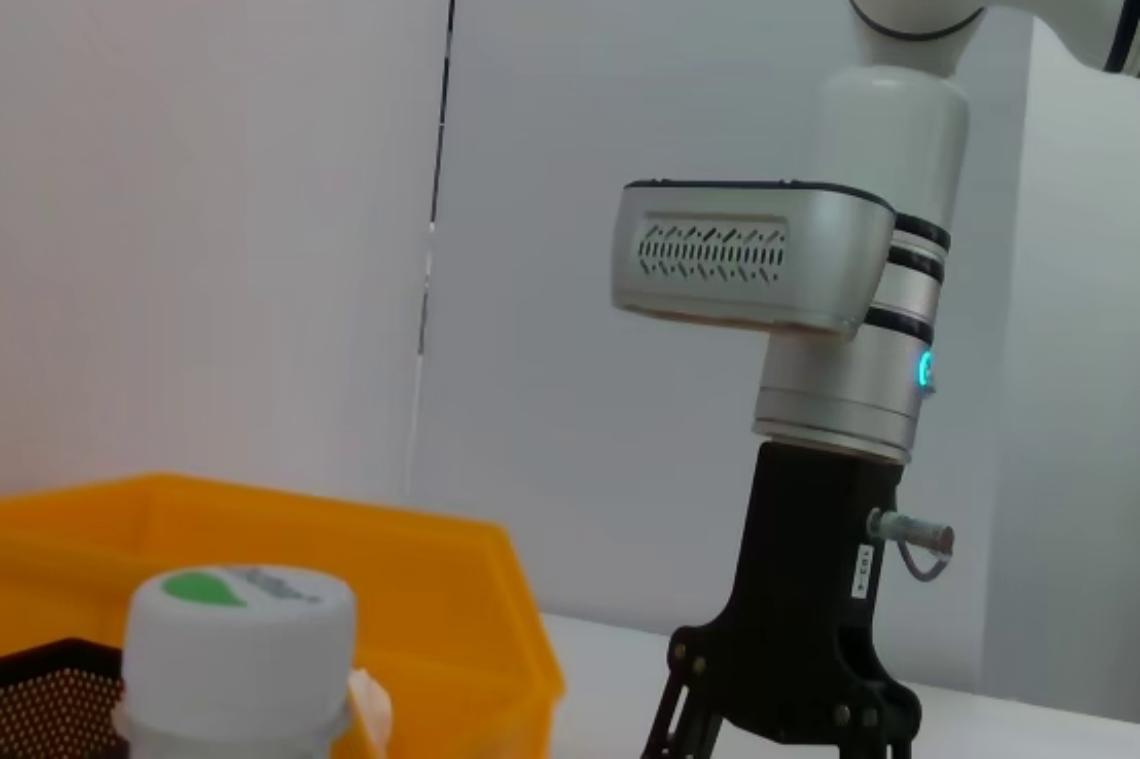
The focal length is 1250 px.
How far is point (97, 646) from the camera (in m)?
0.365
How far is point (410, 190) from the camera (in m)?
0.865
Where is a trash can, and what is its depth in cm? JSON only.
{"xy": [295, 576], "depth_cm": 19.1}
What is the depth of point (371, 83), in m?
0.810
